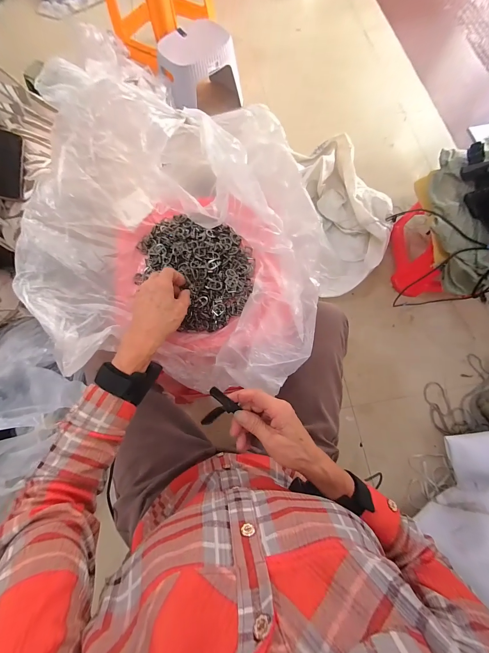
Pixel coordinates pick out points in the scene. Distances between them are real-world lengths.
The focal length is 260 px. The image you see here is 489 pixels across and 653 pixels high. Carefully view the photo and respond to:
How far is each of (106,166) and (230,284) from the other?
0.28m

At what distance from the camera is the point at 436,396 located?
34.45 inches

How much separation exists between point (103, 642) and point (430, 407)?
0.99 m

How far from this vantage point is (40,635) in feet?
0.55

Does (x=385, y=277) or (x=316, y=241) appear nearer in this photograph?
(x=316, y=241)

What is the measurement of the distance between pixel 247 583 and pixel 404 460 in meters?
0.86

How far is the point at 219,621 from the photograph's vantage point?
0.17 meters

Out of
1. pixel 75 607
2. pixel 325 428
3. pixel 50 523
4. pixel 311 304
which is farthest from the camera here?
pixel 325 428

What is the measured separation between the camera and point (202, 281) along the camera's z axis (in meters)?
0.42

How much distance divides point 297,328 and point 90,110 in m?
0.42

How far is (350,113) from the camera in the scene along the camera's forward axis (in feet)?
3.81

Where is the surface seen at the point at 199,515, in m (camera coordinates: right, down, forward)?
(-0.043, 0.177, 0.245)

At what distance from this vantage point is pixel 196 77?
1.03 metres

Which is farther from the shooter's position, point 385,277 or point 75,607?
point 385,277

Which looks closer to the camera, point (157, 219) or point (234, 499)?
point (234, 499)

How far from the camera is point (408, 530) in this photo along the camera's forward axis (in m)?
0.32

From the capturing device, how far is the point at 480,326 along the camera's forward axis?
934 millimetres

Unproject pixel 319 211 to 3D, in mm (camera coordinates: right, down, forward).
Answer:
(298, -455, 1034)

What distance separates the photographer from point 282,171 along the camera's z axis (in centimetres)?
35.2

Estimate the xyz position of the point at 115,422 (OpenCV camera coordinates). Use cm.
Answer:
(-15.5, 11.5, 31.4)

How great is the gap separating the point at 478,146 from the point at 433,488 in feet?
3.22

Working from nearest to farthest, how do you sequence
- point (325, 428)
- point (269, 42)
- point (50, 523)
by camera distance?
point (50, 523)
point (325, 428)
point (269, 42)

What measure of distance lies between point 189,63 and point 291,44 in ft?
2.66
